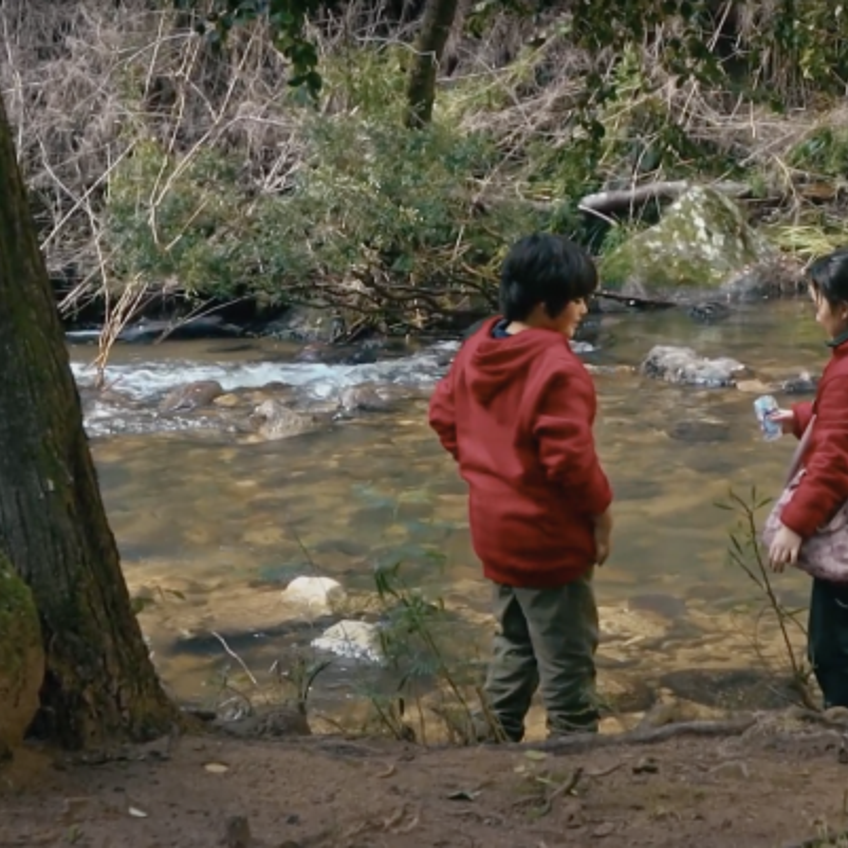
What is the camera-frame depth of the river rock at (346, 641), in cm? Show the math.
Edge pixels: (310, 643), (383, 657)
Actual span parallel to the image plane ≈ 25.9 cm
Apparent span = √((383 - 310)² + (657 - 643)²) = 74 px
Focal length ≈ 1620 px
Distance from the camera = focal length × actual span / apparent span = 1620 × 25.9 / 74 = 567.0 cm
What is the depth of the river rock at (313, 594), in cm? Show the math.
Edge pixels: (286, 585), (341, 599)
Actual span parallel to the image plane ≈ 22.1 cm
Apparent span = √((341 - 286)² + (599 - 585)²) = 57 px
Distance from the camera = focal length × actual span / apparent span = 1620 × 22.1 / 57 = 628.1 cm
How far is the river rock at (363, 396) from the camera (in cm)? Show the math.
Edge pixels: (337, 401), (388, 396)
Actual span parallel to the image plane ≈ 33.1 cm
Apparent span = √((388 - 337)² + (401 - 396)²) = 51 px
Distance from the camera = focal length × actual span / apparent span = 1620 × 33.1 / 51 = 1051.4 cm
